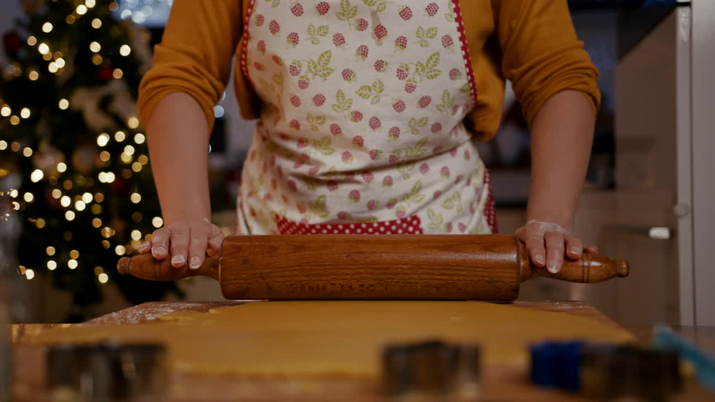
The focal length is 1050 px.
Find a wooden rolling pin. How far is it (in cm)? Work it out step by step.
Location: (375, 267)
Endpoints: (117, 267), (625, 267)
Span in pixels = 625 - 117 = 508 px
Actual span ≈ 44.4 cm
Distance = focal length × actual span / span in pixels = 1050 × 44.4 / 508 = 91.8 cm
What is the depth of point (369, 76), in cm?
106.1
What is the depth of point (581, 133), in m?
1.063
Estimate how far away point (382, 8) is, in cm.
105.6
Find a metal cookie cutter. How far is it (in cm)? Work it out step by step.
Location: (431, 371)
Endpoints: (382, 369), (480, 371)
Span in pixels = √((480 - 382)² + (371 - 369)²) = 98 px
Actual span ≈ 5.6 cm
Distance = focal length × actual span / span in pixels = 1050 × 5.6 / 98 = 60.0 cm
